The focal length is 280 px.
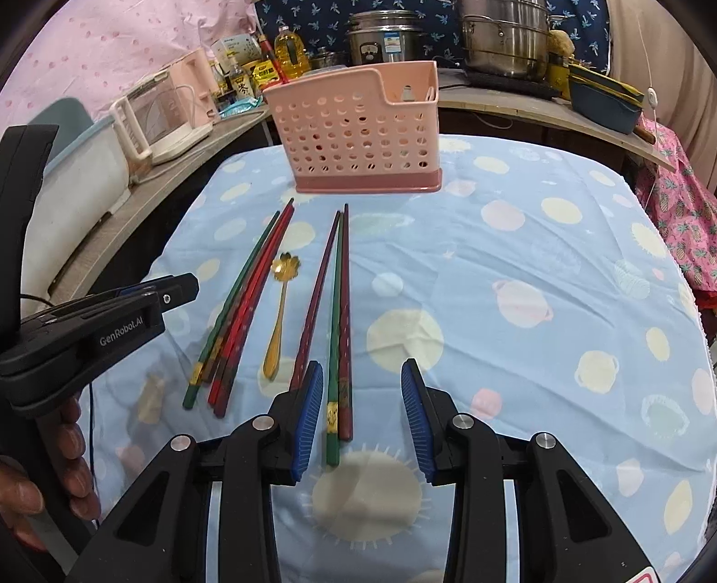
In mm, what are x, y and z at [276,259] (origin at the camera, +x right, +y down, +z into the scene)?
(-77, -30, 257)

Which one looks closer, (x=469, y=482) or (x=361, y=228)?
(x=469, y=482)

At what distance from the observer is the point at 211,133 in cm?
52.6

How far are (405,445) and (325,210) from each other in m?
0.250

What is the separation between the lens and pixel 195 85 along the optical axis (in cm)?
49.2

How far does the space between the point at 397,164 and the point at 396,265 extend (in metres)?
0.127

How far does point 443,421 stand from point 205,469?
2.92 inches

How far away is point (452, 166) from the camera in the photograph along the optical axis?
0.328m

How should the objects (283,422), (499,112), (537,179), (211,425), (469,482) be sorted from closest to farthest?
(469,482), (283,422), (211,425), (537,179), (499,112)

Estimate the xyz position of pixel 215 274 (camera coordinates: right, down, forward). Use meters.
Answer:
(-0.151, -0.019, 0.271)

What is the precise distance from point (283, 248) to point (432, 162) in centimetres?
18.2

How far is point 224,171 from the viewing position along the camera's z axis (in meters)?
0.464

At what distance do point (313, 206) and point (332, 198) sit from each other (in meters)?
0.025

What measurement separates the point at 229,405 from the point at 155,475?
0.138 meters

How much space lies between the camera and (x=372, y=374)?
176 millimetres

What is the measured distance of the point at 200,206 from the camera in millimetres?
393

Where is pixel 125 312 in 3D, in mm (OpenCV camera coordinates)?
(-87, 7, 78)

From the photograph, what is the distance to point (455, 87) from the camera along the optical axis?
1.873 feet

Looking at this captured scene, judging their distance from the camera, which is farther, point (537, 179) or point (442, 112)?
point (442, 112)

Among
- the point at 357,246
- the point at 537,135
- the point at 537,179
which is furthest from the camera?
the point at 537,135

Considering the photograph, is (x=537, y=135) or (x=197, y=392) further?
(x=537, y=135)

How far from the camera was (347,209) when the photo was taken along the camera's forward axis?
0.295 meters

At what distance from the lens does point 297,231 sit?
0.949ft
